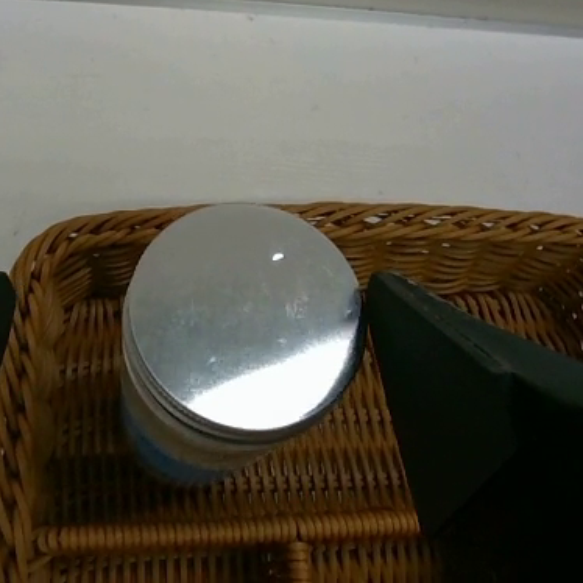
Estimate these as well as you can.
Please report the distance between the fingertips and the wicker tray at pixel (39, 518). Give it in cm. Approx. 12.2 cm
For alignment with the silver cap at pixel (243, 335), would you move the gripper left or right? Right
